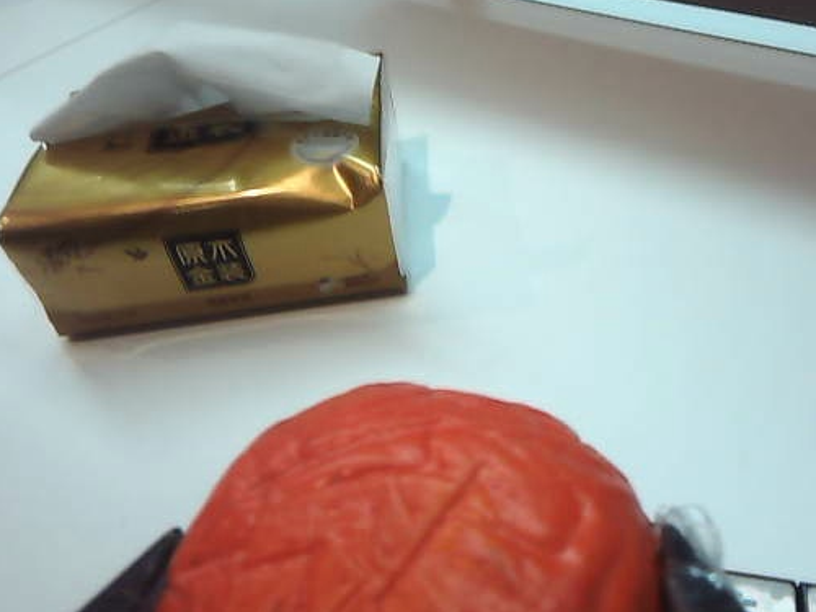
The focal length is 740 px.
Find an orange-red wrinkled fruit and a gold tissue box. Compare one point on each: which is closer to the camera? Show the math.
Orange-red wrinkled fruit: pixel (400, 514), depth ≈ 8.4 cm
Gold tissue box: pixel (212, 212), depth ≈ 26.0 cm
Comparison: 8.4 < 26.0
Closer: orange-red wrinkled fruit
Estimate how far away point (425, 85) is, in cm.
42.1
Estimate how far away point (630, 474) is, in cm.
23.0
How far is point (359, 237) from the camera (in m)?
0.27
